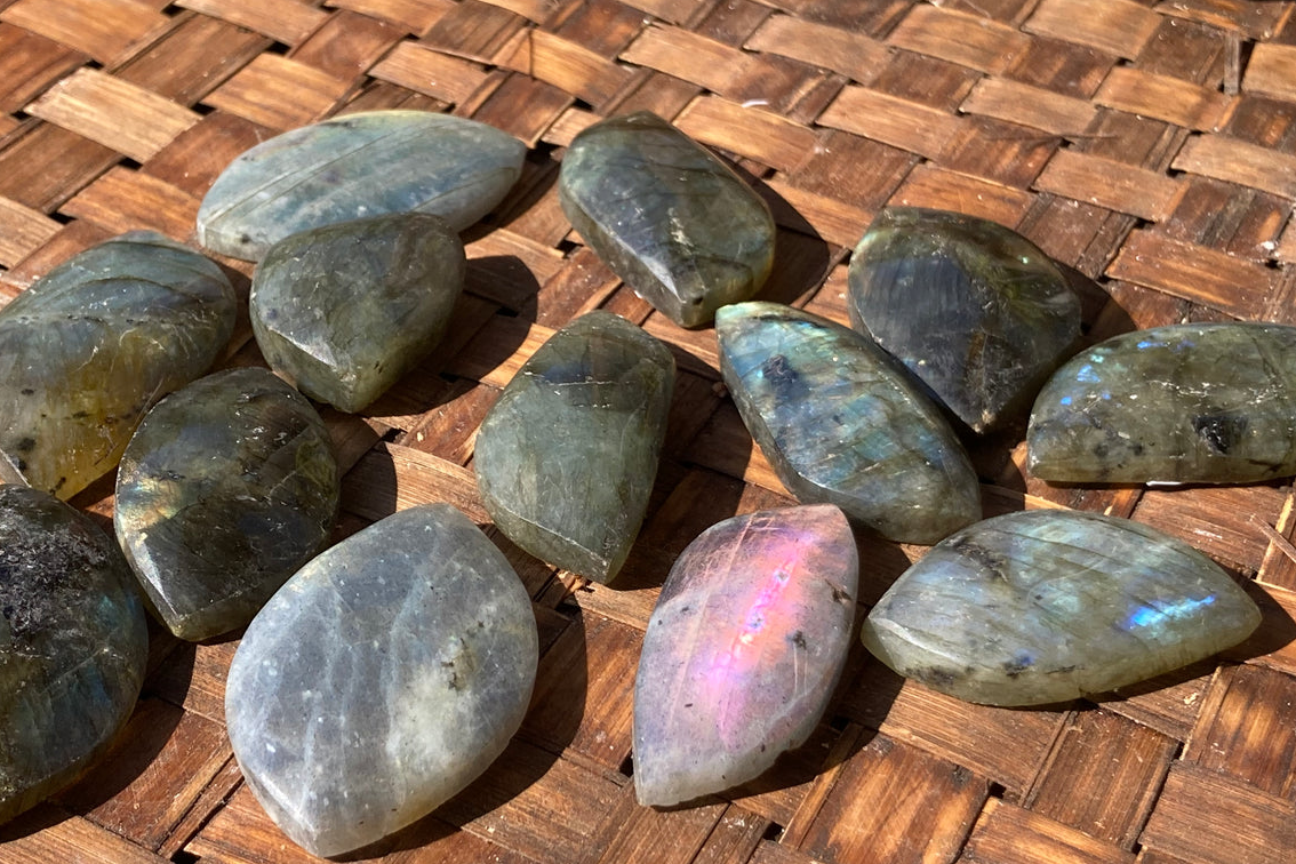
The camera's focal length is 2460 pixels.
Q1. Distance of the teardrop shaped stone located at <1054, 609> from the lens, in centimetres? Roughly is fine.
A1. 25

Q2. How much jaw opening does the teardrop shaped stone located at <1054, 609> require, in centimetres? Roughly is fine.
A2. 2

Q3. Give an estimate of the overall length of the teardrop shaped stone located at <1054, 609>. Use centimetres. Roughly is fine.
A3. 4

